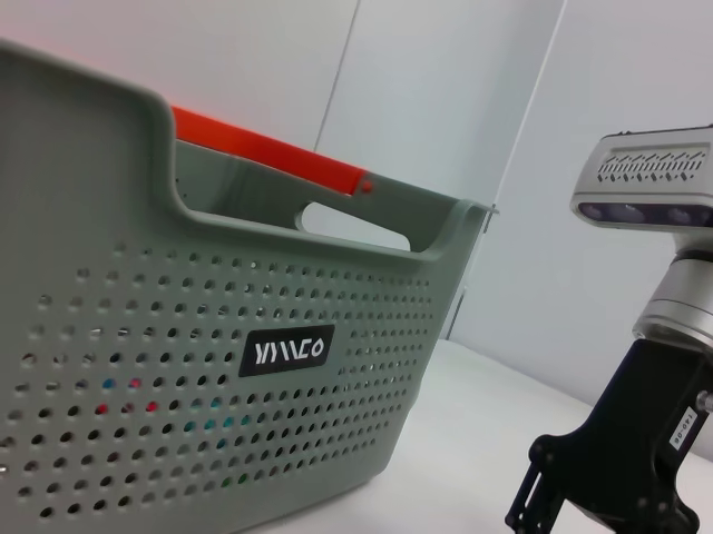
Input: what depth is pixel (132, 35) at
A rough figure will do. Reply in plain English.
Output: The distance from the camera to pixel (132, 35) is 47 centimetres.
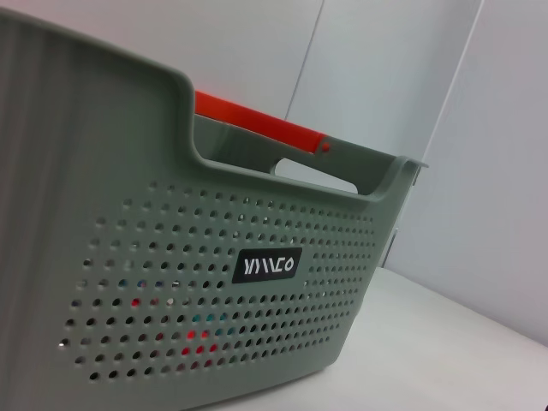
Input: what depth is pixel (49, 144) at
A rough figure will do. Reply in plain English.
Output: The distance from the camera to pixel (49, 144) is 21 centimetres.
